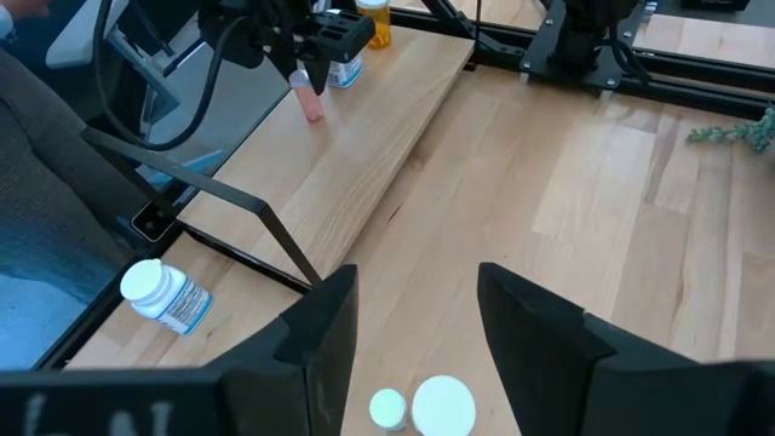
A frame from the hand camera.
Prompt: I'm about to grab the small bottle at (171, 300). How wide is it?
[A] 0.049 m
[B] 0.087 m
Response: A

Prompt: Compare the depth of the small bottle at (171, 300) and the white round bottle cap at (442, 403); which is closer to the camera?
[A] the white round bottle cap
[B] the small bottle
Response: A

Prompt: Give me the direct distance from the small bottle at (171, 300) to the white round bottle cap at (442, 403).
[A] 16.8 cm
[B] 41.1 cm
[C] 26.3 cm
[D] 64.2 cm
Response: C

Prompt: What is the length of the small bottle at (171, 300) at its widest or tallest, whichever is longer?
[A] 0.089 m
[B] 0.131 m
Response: A

